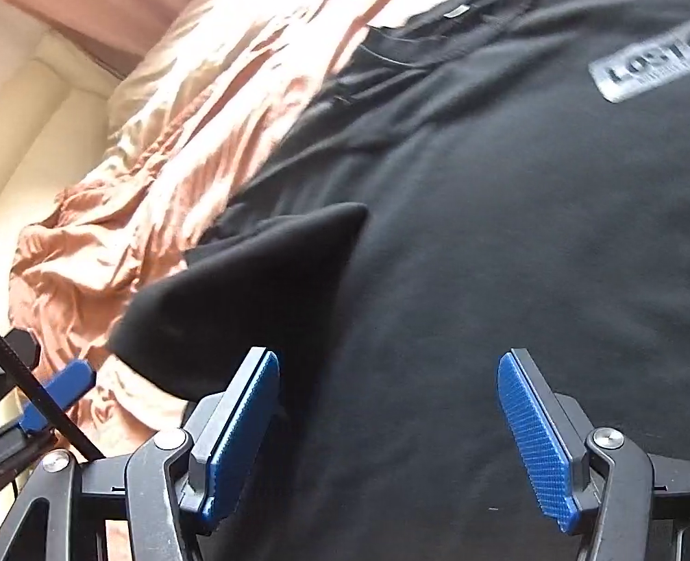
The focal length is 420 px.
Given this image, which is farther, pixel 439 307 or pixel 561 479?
pixel 439 307

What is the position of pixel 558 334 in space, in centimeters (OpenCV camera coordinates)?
(8.3, 2.2, 15.5)

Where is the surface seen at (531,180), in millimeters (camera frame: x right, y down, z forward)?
(92, -49, 197)

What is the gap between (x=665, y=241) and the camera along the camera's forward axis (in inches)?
5.23

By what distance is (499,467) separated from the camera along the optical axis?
15.0 cm

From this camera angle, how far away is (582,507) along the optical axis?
60 mm

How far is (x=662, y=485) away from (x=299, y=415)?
20.4cm

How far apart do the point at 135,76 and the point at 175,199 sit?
2.755 ft

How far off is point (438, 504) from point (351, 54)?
404mm

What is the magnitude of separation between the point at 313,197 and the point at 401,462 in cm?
22.8

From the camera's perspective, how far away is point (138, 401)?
44.8cm

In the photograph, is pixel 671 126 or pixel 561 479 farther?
pixel 671 126

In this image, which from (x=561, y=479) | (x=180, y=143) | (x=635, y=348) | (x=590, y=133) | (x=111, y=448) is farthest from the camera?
(x=180, y=143)

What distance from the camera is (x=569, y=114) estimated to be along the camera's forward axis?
196mm

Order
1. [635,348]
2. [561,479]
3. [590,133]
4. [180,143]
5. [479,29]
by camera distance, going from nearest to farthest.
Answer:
[561,479] < [635,348] < [590,133] < [479,29] < [180,143]

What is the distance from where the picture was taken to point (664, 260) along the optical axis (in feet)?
0.429

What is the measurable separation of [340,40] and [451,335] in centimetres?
38.1

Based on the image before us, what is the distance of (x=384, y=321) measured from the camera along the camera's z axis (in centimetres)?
22.8

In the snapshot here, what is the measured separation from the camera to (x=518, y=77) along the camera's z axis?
0.238 metres

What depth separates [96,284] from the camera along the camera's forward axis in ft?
2.201

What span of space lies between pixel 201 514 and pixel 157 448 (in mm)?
17

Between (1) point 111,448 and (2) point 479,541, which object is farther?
(1) point 111,448

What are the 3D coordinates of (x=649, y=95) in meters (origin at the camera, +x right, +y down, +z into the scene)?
(0.148, -0.090, 0.160)
